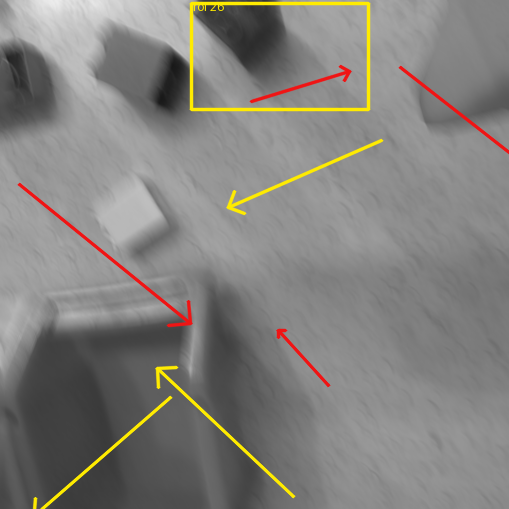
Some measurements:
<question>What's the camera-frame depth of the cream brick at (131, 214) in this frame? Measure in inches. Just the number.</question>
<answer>10.1</answer>
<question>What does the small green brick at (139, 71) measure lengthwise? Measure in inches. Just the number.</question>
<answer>1.9</answer>
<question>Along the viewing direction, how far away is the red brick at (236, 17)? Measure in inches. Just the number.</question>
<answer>7.9</answer>
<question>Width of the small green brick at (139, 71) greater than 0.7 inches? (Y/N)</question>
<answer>Y</answer>
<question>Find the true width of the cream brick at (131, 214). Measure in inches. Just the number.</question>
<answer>1.6</answer>
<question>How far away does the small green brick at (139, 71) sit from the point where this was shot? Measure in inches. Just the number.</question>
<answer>8.8</answer>
